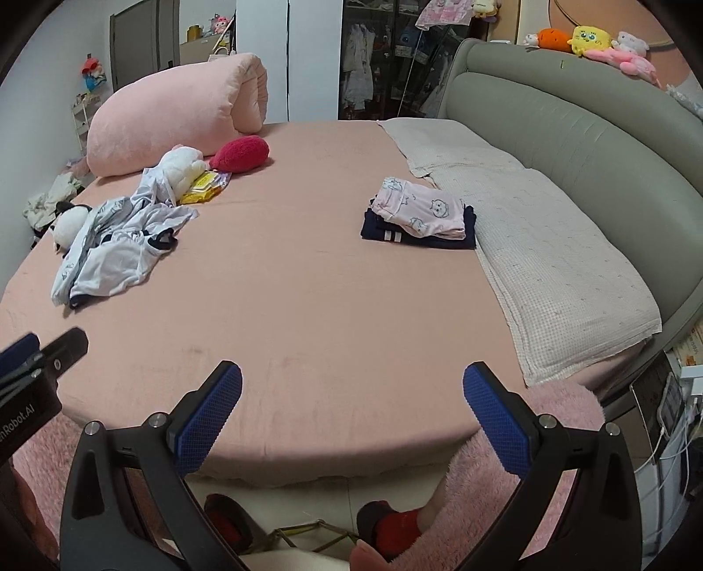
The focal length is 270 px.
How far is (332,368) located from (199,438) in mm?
268

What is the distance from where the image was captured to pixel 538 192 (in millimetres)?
582

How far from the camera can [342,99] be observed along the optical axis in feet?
5.550

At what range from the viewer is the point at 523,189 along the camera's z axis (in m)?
0.596

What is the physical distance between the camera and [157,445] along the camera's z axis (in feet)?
0.170

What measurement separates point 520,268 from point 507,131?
2.376ft

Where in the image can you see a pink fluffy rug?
(505, 475)

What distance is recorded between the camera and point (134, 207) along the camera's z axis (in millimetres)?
451

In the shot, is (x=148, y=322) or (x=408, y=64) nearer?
(x=148, y=322)

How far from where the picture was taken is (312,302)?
39.7 cm

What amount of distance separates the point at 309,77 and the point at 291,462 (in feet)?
6.983

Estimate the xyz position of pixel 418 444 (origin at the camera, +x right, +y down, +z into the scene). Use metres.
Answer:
(0.081, 0.181, 0.270)

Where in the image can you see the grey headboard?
[593, 144]

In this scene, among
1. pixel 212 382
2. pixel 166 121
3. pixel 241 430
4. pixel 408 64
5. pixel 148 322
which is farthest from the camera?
pixel 408 64

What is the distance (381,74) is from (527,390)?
83.43 inches

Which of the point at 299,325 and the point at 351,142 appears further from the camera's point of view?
the point at 351,142

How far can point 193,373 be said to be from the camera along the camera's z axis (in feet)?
0.994

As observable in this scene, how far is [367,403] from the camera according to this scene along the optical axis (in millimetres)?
297

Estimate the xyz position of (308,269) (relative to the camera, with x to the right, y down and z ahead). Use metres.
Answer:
(-0.068, -0.031, 0.444)
